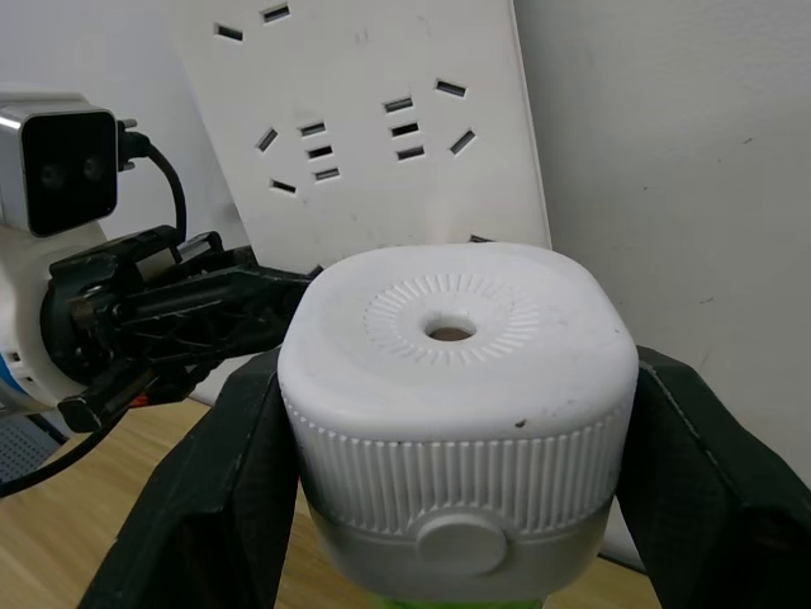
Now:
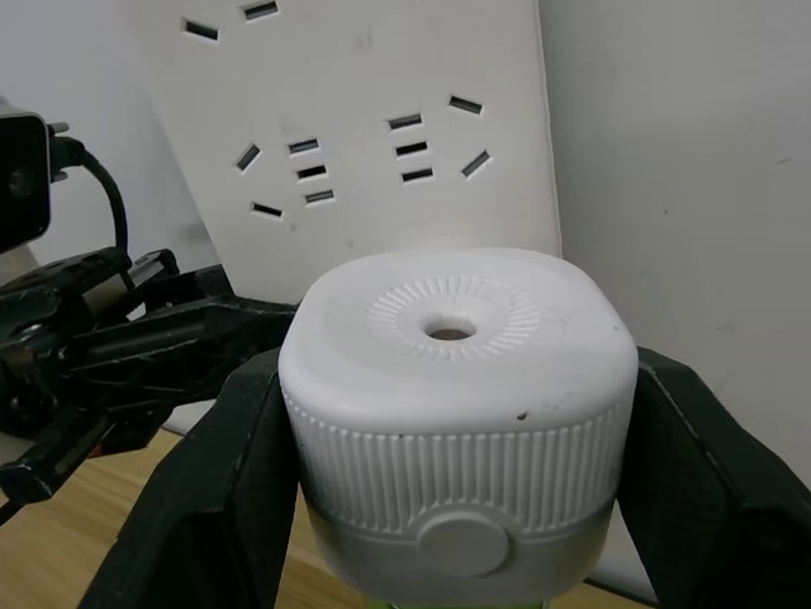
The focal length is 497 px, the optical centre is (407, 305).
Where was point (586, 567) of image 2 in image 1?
on the gripper
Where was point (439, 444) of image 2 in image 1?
moved
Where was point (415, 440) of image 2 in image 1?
moved
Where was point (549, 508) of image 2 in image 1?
on the gripper
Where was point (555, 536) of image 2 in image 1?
on the gripper
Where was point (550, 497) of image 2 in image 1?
on the gripper
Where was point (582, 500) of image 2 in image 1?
on the gripper
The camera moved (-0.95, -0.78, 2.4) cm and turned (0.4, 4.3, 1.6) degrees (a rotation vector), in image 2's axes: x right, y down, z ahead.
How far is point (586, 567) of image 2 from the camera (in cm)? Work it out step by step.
In image 1: it moves with the camera, so can't triangulate
Depth: about 7.8 cm
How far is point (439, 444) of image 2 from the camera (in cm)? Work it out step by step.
In image 1: it moved, so can't triangulate
Depth: about 6.3 cm
